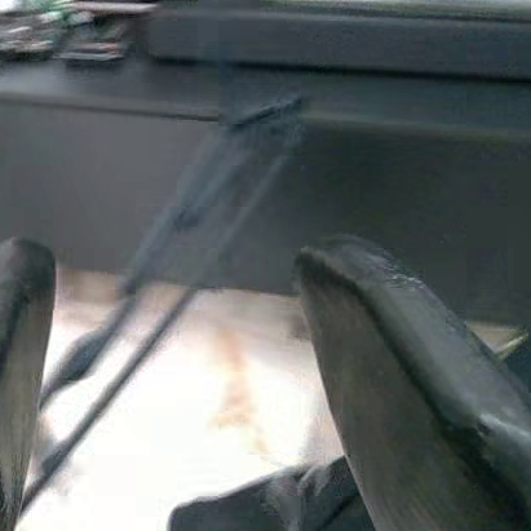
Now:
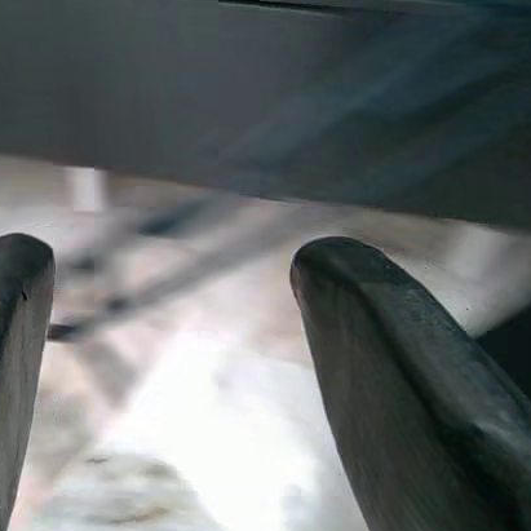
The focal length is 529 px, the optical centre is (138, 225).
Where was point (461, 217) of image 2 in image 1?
hidden
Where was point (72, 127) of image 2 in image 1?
[19, 224]
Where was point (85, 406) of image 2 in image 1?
hidden
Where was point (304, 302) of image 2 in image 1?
on the gripper
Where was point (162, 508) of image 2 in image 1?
out of view
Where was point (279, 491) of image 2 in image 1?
out of view
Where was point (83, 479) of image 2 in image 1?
out of view
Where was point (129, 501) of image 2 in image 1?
out of view
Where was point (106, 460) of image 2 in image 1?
out of view
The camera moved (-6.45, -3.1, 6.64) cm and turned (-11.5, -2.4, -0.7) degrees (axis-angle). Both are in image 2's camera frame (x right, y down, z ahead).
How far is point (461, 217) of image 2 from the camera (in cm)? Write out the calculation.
Same point in image 1: hidden, so can't triangulate
Estimated depth ≈ 81.8 cm
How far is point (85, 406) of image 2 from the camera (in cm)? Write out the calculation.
Same point in image 1: hidden, so can't triangulate
Estimated depth ≈ 87.1 cm
